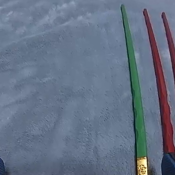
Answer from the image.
In this photo, of the point at (58, 131) and the blue mat @ (14, 80), the one closer to the camera is the point at (58, 131).
The green chopstick @ (135, 107) has a depth from the camera of 157 mm.
The point at (58, 131) and the point at (29, 172) are 37 mm apart.
distance from the point at (128, 138) to the point at (107, 121) is roughly 21 mm
From the viewpoint of this photo, the point at (107, 121) is 151 mm away.
Between the point at (29, 172) and the point at (109, 65), the object deeper in the scene is the point at (109, 65).
